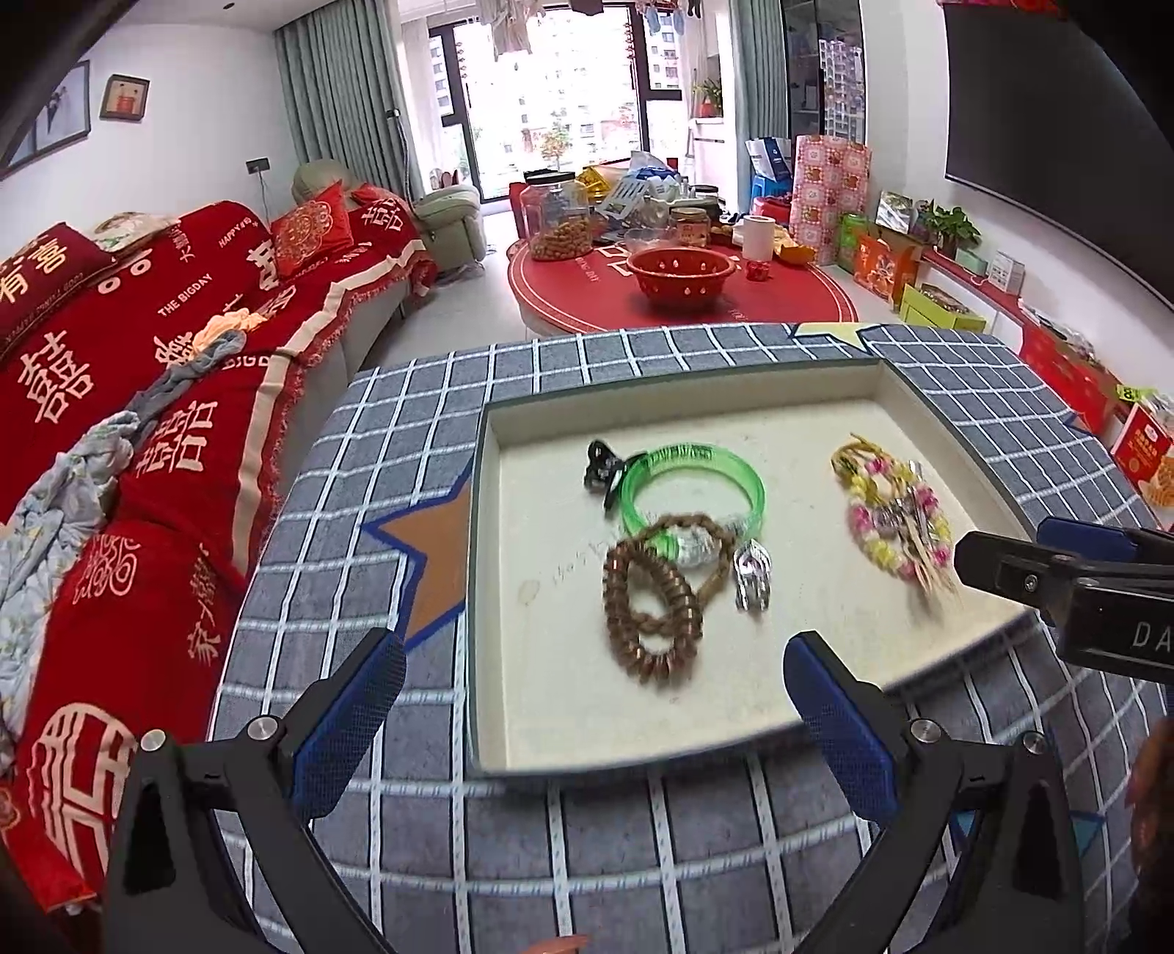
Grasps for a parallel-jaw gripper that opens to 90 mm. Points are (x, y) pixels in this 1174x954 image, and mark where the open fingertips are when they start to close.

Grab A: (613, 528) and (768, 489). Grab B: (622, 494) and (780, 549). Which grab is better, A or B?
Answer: A

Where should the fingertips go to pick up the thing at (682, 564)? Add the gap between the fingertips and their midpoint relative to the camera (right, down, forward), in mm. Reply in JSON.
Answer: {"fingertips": [[614, 536], [776, 505]], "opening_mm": 87, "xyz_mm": [54, 9, 225]}

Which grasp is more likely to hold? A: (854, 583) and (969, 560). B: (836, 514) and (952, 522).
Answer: B

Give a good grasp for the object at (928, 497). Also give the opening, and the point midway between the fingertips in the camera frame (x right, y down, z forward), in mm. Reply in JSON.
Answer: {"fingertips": [[828, 513], [941, 502]], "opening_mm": 82, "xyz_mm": [168, 3, 216]}

